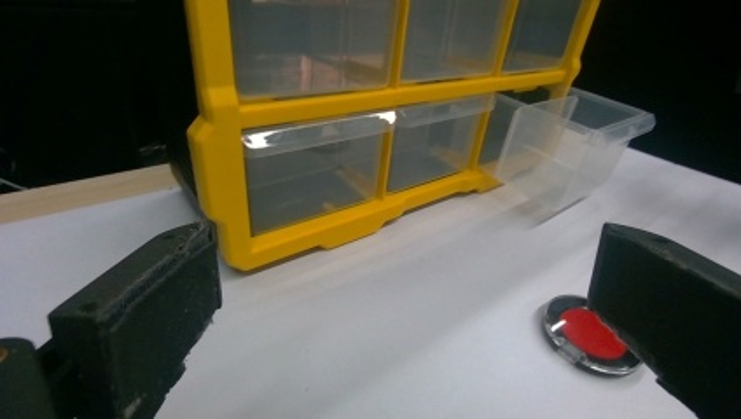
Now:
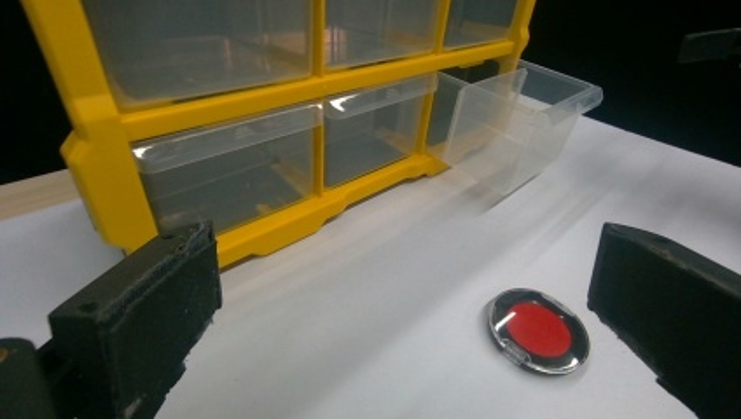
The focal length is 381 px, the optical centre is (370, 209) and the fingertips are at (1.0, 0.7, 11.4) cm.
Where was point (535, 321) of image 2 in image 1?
[590, 325]
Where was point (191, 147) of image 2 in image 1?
[286, 139]
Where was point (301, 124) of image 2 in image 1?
[375, 129]
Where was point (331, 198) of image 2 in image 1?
[391, 202]
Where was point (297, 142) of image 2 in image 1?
[360, 152]
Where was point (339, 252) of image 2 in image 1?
[397, 251]
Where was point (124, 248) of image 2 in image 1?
[224, 224]
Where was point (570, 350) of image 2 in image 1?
[628, 353]
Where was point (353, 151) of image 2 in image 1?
[410, 164]
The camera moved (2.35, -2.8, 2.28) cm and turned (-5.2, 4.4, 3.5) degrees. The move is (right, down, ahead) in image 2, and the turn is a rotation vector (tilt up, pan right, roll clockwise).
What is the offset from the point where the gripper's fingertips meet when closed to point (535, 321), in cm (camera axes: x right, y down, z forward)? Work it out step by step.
Match in image 1: (590, 325)
Lens distortion: small
With the camera's turn undone = (590, 325) rotated by (5.2, -4.4, -3.5) degrees = (554, 273)
Parallax in y = 273 - 321 = -48 px
Pixels from centre = 273 - 209 = 64 px
Depth = (focal length * move down - pixels from centre * move ahead) / parallax = (381 * (-2.8) - 64 * 2.28) / (-48) = (-1066.8 - 145.92) / (-48) = -1212.72 / (-48) = 25.3 cm
Right of the camera = (x - centre x) * depth / focal length = (535 - 370) * 25.3 / 381 = 11.0 cm
Down from the camera = (y - centre y) * depth / focal length = (321 - 209) * 25.3 / 381 = 7.4 cm
Offset = (right, down, depth) - fingertips = (11.0, 7.4, 25.3) - (1.0, 0.7, 11.4) = (10.0, 6.7, 13.9) cm
Between the fingers? no
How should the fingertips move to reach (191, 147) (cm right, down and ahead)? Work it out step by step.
Match in image 1: (286, 139)
Lens distortion: small
With the camera's turn undone = (286, 139) rotated by (5.2, -4.4, -3.5) degrees = (247, 107)
Parallax in x = 247 - 191 = 56 px
Pixels from centre = 247 - 370 = -123 px
Depth = (focal length * move right - pixels from centre * move ahead) / parallax = (381 * 2.35 - (-123) * 2.28) / 56 = (895.35 - (-280.44)) / 56 = 1175.79 / 56 = 21.0 cm
Right of the camera = (x - centre x) * depth / focal length = (191 - 370) * 21.0 / 381 = -9.9 cm
Down from the camera = (y - centre y) * depth / focal length = (147 - 209) * 21.0 / 381 = -3.4 cm
Offset = (right, down, depth) - fingertips = (-9.9, -3.4, 21.0) - (1.0, 0.7, 11.4) = (-10.9, -4.1, 9.6) cm
Between the fingers? no
